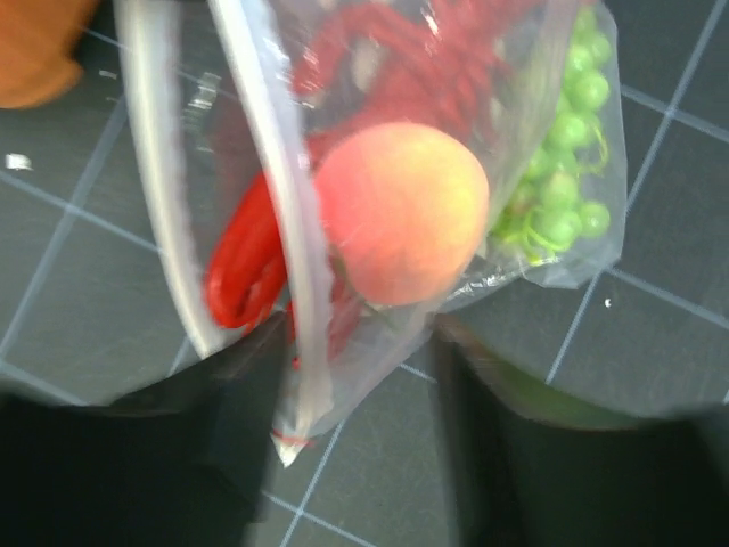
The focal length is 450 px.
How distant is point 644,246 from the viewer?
0.275 meters

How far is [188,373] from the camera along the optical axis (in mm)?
90

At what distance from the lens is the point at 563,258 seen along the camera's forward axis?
0.895 ft

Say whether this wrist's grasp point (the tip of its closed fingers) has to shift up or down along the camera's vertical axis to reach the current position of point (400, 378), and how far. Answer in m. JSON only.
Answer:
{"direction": "down", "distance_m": 0.047}

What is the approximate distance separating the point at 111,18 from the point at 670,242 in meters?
0.385

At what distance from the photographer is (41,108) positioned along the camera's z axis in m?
0.286

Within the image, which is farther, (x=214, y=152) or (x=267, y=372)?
(x=214, y=152)

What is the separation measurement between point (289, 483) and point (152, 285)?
0.150 meters

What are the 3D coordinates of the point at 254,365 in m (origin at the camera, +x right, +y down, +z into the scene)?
(-0.027, 0.022, 0.106)

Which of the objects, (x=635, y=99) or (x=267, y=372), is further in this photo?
(x=635, y=99)

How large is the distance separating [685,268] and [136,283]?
343 millimetres

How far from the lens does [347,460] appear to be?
0.895 feet

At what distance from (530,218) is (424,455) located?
0.512ft

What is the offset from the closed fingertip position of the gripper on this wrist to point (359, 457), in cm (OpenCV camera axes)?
(-0.1, 9.5, 12.3)

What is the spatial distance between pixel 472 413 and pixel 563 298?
0.204 m

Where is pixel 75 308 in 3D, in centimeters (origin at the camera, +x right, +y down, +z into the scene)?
(-18.4, 2.2, 28.0)

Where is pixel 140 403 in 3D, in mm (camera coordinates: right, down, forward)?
(-36, 21, 70)

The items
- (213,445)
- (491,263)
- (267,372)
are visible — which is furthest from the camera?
(491,263)

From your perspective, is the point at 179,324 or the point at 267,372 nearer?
the point at 267,372

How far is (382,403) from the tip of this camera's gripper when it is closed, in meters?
0.140

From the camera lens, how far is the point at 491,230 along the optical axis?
265mm

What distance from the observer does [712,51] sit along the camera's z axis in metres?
0.280

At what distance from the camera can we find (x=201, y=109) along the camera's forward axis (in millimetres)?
284

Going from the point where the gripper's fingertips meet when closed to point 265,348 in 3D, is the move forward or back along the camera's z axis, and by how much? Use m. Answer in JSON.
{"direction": "back", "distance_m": 0.032}

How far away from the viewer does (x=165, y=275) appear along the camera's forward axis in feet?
0.918

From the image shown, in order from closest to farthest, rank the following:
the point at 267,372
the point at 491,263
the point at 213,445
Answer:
the point at 213,445, the point at 267,372, the point at 491,263

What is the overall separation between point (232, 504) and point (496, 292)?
214 millimetres
